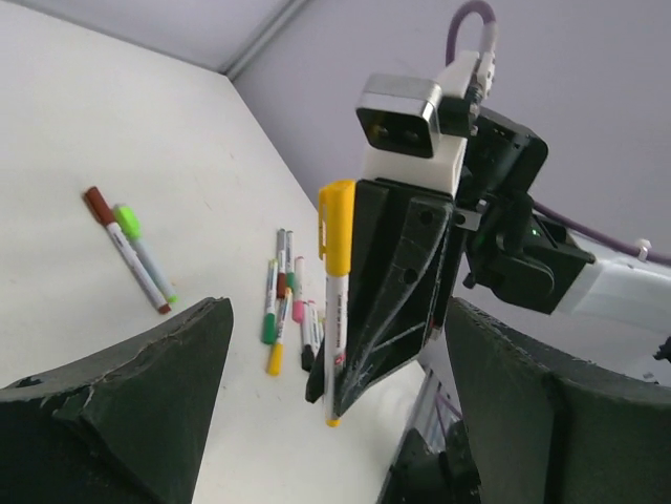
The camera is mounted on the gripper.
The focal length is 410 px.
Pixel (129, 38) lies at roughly 631 millimeters from the camera.
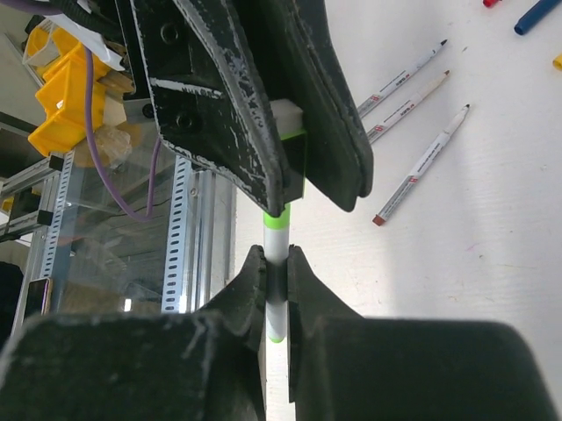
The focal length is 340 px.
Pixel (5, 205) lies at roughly 868 millimeters from the camera.
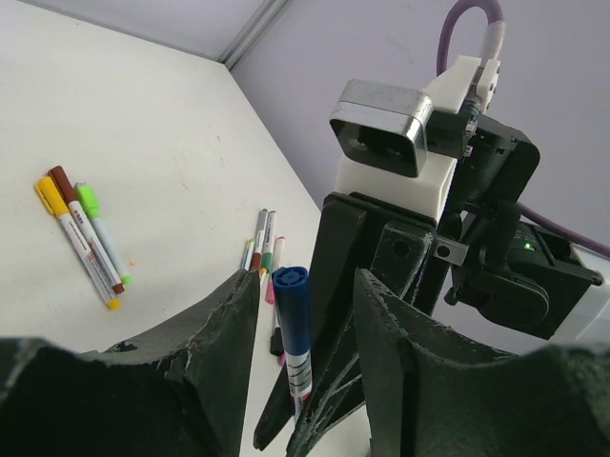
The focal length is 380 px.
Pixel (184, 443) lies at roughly 68 millimeters from the camera.
